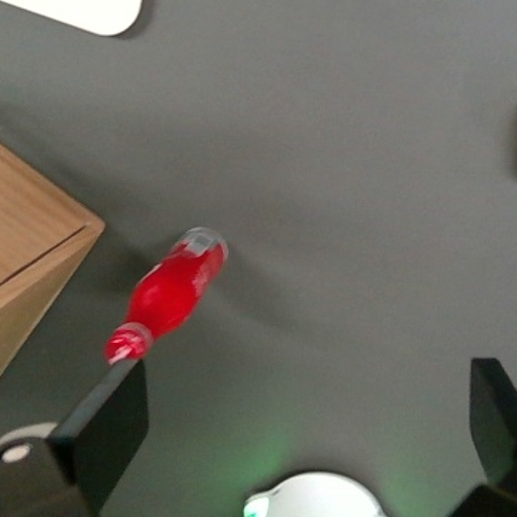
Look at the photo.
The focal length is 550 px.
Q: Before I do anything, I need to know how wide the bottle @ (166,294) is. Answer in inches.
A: around 2.0 inches
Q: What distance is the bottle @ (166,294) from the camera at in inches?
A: around 18.0 inches
